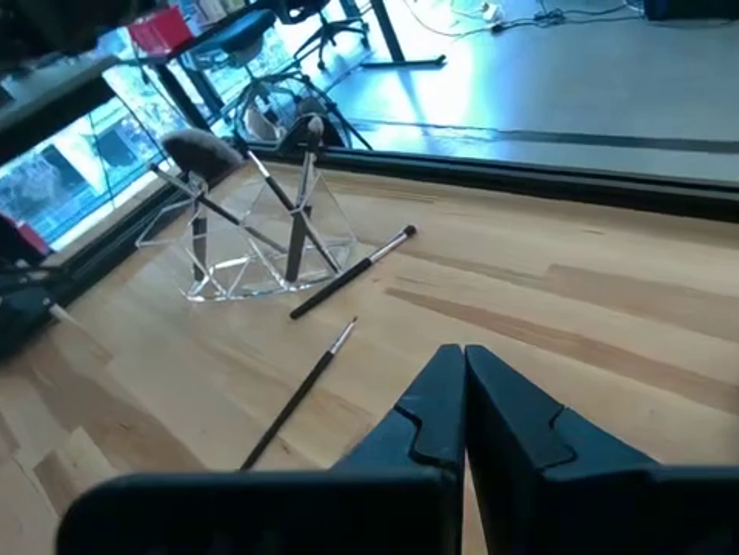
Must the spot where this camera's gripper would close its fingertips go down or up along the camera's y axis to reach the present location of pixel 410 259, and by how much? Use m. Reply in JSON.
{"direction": "up", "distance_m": 0.034}

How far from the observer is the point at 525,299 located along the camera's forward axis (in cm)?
34.1

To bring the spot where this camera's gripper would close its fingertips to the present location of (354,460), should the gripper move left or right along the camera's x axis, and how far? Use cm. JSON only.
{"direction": "left", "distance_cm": 2.4}

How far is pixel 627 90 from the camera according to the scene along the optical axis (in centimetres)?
202.3

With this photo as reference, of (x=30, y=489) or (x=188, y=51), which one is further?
(x=188, y=51)

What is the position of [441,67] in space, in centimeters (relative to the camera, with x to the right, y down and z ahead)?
(44.1, -127.9, 300.3)

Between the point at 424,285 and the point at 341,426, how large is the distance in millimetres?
127

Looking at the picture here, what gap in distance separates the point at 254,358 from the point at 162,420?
8.5cm

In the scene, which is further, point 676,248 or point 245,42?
point 245,42

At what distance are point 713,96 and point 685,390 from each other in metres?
2.040

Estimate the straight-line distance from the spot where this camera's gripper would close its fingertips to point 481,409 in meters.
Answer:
0.025

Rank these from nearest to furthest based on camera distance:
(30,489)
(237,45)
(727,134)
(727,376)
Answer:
(727,376)
(30,489)
(727,134)
(237,45)

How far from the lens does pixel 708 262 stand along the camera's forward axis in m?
0.298

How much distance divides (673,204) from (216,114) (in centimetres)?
359.1

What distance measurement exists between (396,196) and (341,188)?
0.084 metres

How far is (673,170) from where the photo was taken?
5.168ft

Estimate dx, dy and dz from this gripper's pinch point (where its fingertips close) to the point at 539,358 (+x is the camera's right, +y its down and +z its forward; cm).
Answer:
(8.5, 3.2, 19.6)

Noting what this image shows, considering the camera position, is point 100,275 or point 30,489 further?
point 100,275

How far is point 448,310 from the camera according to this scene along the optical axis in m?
0.365

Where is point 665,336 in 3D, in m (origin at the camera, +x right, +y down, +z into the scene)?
(0.174, 0.035, 0.276)

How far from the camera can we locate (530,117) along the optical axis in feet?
7.134

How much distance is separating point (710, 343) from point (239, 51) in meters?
3.509

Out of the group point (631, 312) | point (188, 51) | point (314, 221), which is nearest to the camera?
point (631, 312)

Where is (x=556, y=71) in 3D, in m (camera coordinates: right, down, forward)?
(0.933, -1.025, 2.396)

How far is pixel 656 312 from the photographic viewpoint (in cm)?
29.0

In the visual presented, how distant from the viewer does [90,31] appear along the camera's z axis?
34.0 centimetres

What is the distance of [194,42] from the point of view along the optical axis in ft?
7.019
